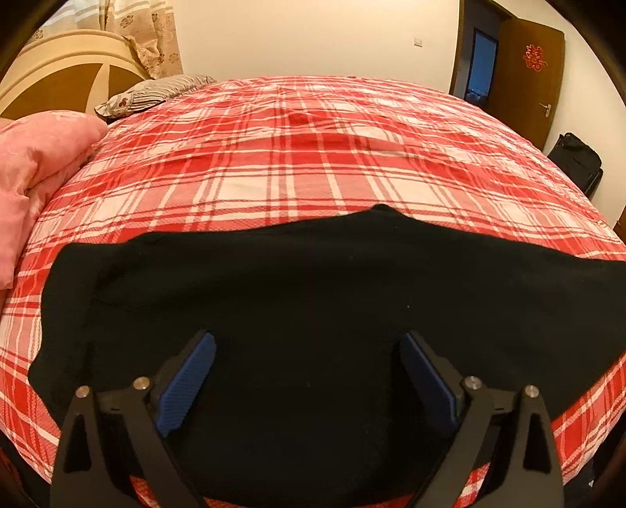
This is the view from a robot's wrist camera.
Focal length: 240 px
(1) For this image, determine the depth of the spot at pixel (284, 263). Report lengths in cm. Tell me briefly.
Solution: Looks like 12.8 cm.
(2) Quick one: depth of the spot at pixel (395, 190) in cm? Answer in a sentence.
Solution: It's 21.2 cm away.
(3) Length of the straight line joining the spot at pixel (353, 261) and the spot at pixel (284, 263) in cm? Answer in a sentence.
Solution: That's roughly 3.8 cm.
(4) Between the spot at pixel (308, 281) and the spot at pixel (307, 156), what's the distance in cm? Tell me briefly.
Solution: 18.6 cm or so.
(5) What's the range from the camera to the spot at pixel (307, 156) in cm? Answer in a sentence.
Solution: It's roughly 25.4 cm from the lens.
(6) does the spot at pixel (353, 261) exceed 22 cm in distance from the camera
Reply YES or NO.
Solution: NO
